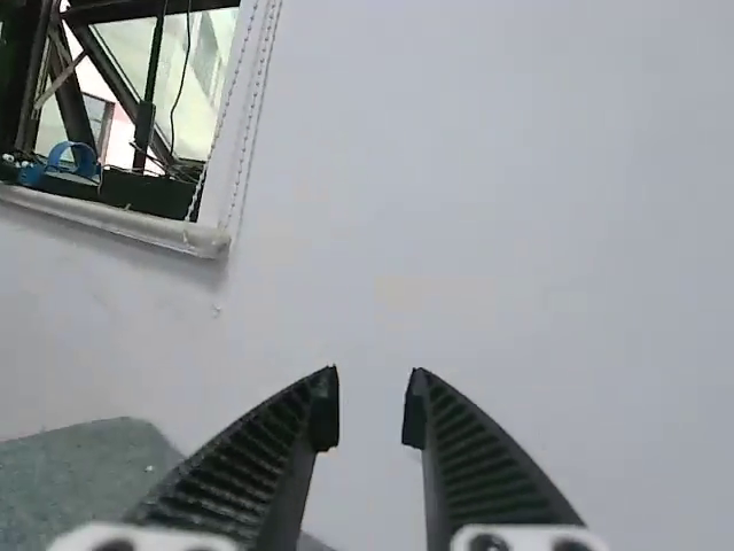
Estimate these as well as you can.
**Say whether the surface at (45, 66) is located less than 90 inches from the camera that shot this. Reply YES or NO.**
YES

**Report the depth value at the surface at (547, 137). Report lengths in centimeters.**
It's about 38 centimeters away.

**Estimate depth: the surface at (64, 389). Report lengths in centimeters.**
I'd say 69 centimeters.

